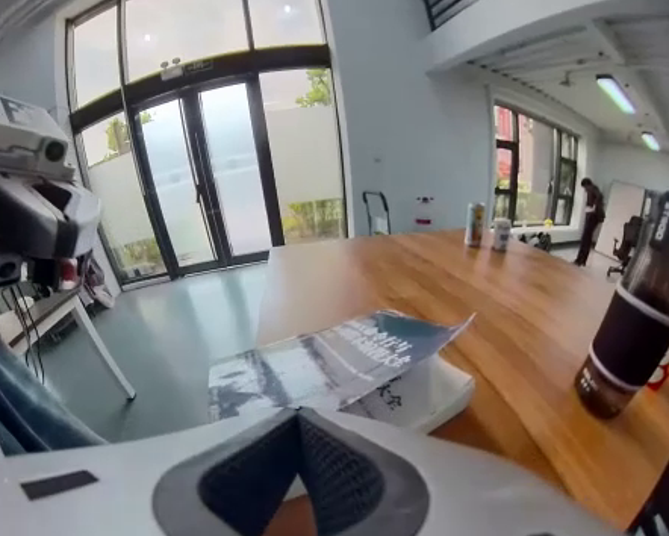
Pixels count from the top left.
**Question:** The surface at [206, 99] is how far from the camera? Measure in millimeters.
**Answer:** Approximately 2312 mm.

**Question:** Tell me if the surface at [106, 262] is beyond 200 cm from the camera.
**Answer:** yes

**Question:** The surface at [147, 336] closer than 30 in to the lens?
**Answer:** no

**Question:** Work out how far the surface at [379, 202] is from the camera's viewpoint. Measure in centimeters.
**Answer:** Somewhere near 278.4 cm.

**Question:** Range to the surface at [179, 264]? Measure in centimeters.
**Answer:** About 285.1 cm from the camera.

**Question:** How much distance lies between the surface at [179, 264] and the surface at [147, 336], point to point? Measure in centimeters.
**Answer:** The distance is about 157.2 cm.

